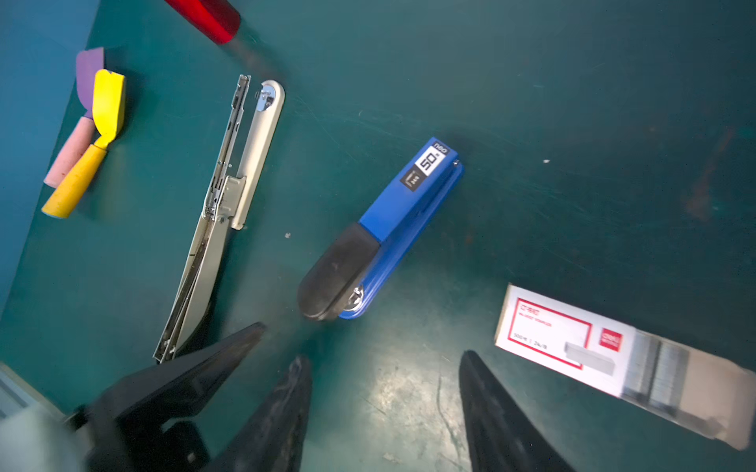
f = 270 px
How far should the hand move laterally to line up with the blue stapler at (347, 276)? No need to be exact. Don't use digits.
Left: two centimetres.
How far does the hand have to reach forward to get level with the blue stapler? No need to be exact. Don't use digits.
Seven centimetres.
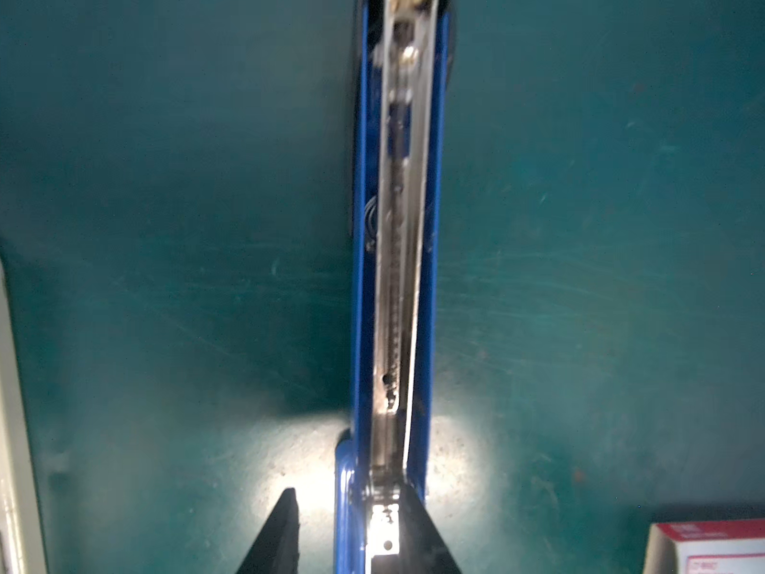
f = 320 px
How far should the hand move laterally to line up with the box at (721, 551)? No need to be exact. Don't use digits.
Right: sixteen centimetres.
